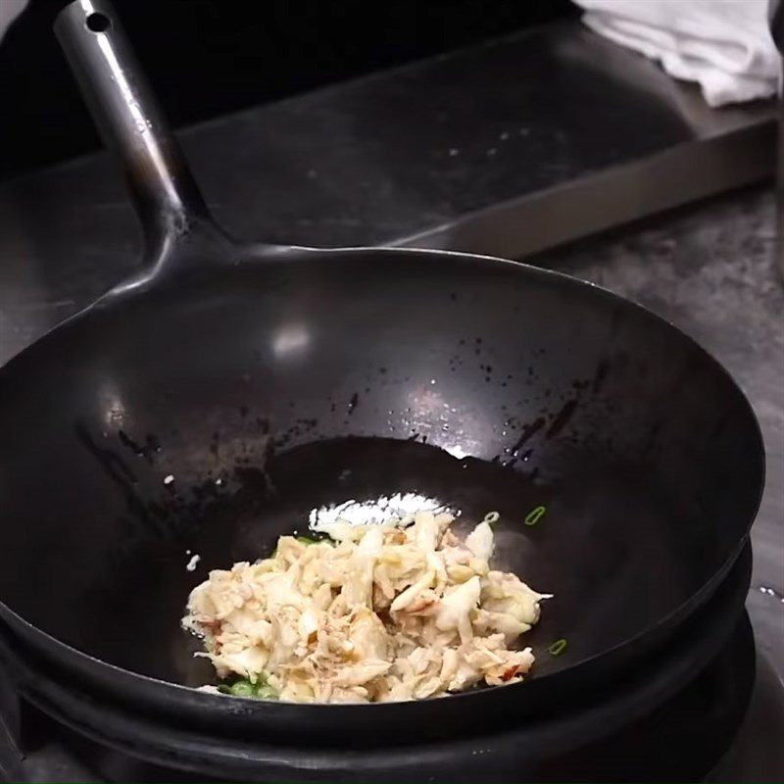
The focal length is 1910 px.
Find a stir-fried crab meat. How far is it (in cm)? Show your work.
Position in the image: (368, 614)
Endpoints: (183, 620), (536, 609)
Apparent size = sqrt((536 - 183)^2 + (620 - 609)^2) = 353 px
Actual size: about 15.0 cm
Depth = focal length * actual size / apparent size = 1910 * 15.0 / 353 = 81.2 cm
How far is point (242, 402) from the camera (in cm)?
92.2
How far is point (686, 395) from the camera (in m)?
0.851
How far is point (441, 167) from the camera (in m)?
1.134
